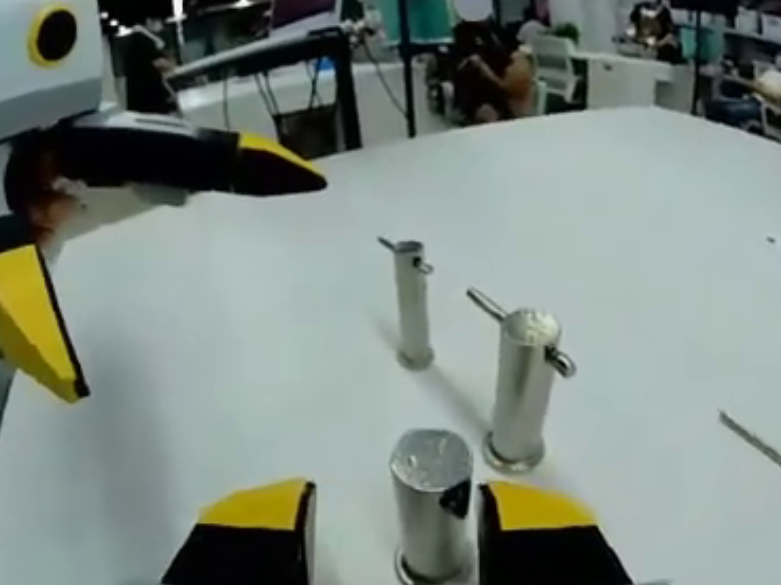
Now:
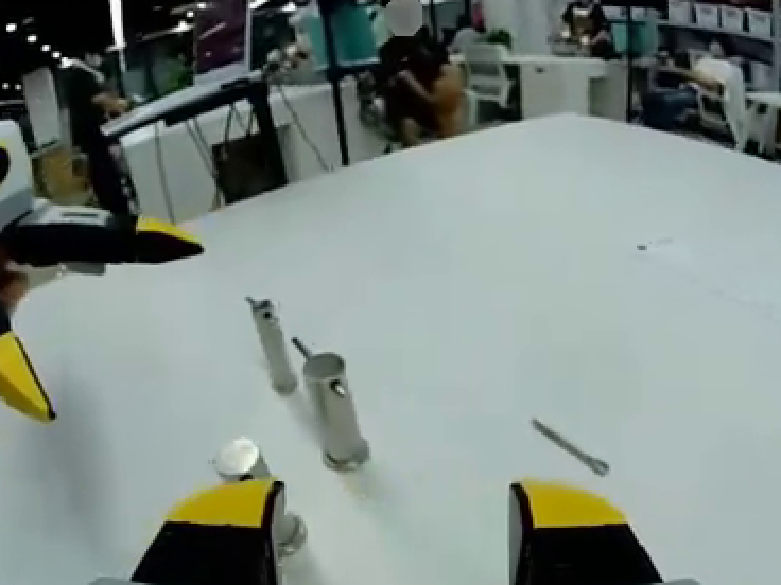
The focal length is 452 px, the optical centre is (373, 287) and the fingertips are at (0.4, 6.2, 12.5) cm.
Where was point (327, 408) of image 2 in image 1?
[525, 386]
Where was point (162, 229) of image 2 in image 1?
[273, 150]
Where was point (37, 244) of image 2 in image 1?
[97, 156]
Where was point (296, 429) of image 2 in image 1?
[435, 416]
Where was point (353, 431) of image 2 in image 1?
[536, 425]
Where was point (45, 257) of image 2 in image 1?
[106, 175]
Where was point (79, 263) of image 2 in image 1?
[151, 187]
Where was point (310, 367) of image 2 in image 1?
[510, 327]
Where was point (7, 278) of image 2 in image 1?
[51, 197]
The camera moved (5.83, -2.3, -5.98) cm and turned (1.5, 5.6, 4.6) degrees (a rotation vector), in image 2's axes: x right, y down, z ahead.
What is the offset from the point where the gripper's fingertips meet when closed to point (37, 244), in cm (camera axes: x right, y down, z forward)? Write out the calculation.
In image 1: (97, 156)
Lens distortion: too large to triangulate
Estimated depth ≈ 22.6 cm
Right of the camera ≈ -21.3 cm
Down from the camera ≈ -2.7 cm
From the fingertips = (right, down, depth) − fingertips = (-21.3, -2.7, 22.6) − (0.4, 6.2, 12.5) = (-21.7, -8.9, 10.1) cm
Would closing now pinch that exact spot? no
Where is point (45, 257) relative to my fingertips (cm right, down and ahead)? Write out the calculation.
In image 1: (106, 175)
Lens distortion: too large to triangulate
Estimated depth ≈ 23.3 cm
Right of the camera ≈ -21.1 cm
Down from the camera ≈ -1.9 cm
From the fingertips = (right, down, depth) − fingertips = (-21.1, -1.9, 23.3) − (0.4, 6.2, 12.5) = (-21.5, -8.1, 10.8) cm
Would closing now pinch that exact spot? no
